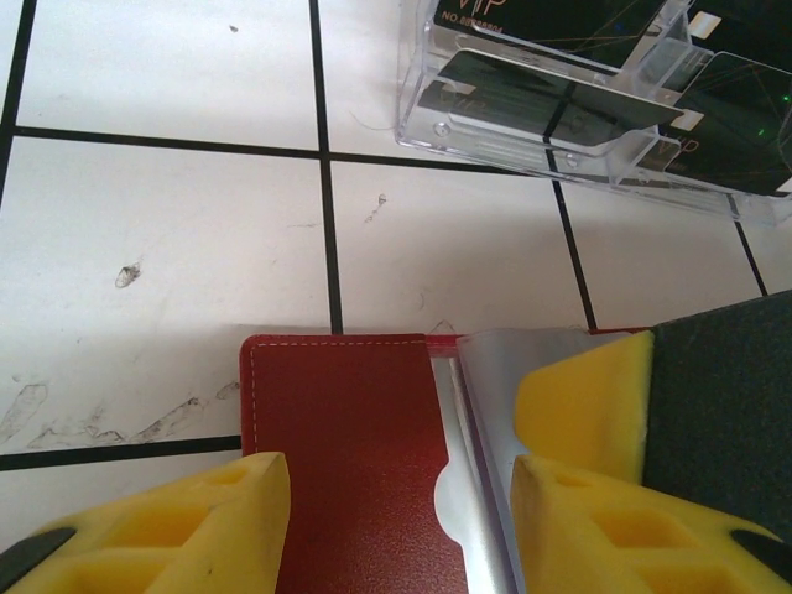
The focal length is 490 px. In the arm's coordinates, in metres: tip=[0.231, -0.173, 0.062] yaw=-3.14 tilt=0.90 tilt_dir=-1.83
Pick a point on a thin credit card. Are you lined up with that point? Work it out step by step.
Thin credit card: pixel (483, 87)
Going straight down, the gripper lands at: (348, 485)
Offset right in the picture ≈ 0.042 m
Offset up in the picture ≈ 0.140 m
Picture right, in the arm's axes = (cos(yaw), sin(yaw)) = (cos(-3.14), sin(-3.14)) = (-1.000, -0.002)
Picture up, in the arm's axes = (-sin(yaw), cos(yaw)) = (0.002, -1.000)
Move = offset right × picture right + offset up × picture up = 0.042 × (-1.000, -0.002) + 0.140 × (0.002, -1.000) = (-0.042, -0.140) m
New position = tip + move = (0.231, -0.173) + (-0.042, -0.140) = (0.189, -0.313) m
Distance to move = √((-0.042)² + (-0.140)²) = 0.146 m
Lined up (within 0.02 m)? 0.146 ≥ 0.02, so no
